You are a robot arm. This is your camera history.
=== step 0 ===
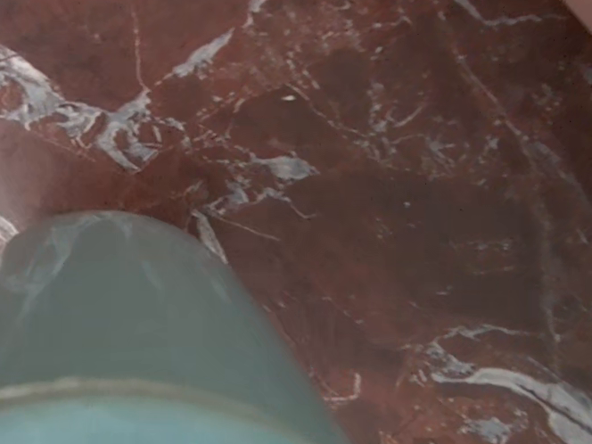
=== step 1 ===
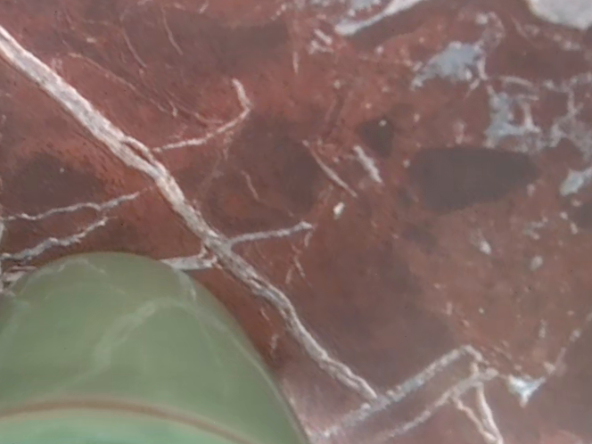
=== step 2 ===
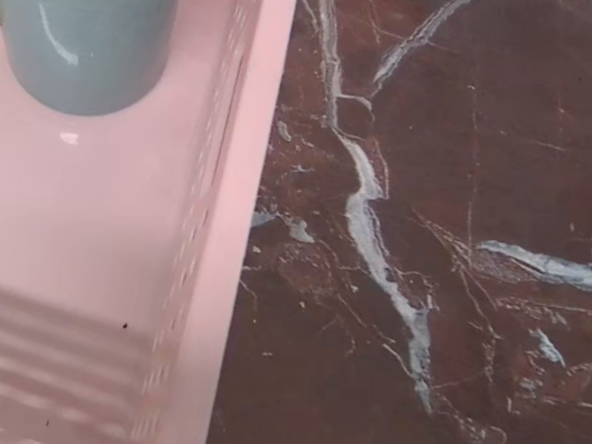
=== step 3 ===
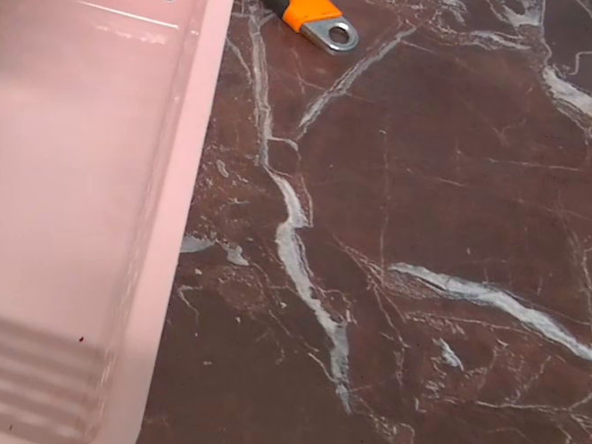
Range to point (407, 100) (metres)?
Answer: It's about 0.390 meters away.
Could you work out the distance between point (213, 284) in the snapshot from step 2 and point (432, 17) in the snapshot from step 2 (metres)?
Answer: Looks like 0.227 meters.
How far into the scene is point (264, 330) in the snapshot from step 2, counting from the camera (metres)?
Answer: That's 0.259 meters.
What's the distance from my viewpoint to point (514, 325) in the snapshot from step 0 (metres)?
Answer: I'd estimate 0.241 meters.
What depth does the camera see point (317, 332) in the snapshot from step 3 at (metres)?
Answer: Roughly 0.307 meters.
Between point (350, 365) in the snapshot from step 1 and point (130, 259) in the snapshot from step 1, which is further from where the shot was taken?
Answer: Point (350, 365) in the snapshot from step 1 sits farther back.
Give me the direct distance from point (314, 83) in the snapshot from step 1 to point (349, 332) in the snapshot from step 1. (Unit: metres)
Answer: Around 0.058 meters, point to point.
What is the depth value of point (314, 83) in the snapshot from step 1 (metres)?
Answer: I'd estimate 0.150 meters.
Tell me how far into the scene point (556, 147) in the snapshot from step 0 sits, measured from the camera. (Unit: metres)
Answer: The depth is 0.234 meters.
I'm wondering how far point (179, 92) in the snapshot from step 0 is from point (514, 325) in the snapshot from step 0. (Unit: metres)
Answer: Best guess: 0.136 meters.
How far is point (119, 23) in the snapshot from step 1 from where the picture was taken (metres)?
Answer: It's 0.135 meters away.
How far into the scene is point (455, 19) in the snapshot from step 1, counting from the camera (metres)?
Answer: 0.157 meters.
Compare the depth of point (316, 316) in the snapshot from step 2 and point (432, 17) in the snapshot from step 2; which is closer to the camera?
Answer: That would be point (316, 316) in the snapshot from step 2.
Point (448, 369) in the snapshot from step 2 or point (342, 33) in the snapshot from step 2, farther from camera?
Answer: Point (342, 33) in the snapshot from step 2 is further away.
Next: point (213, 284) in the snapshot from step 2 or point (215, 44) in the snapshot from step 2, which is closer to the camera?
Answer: Point (213, 284) in the snapshot from step 2 is in front.
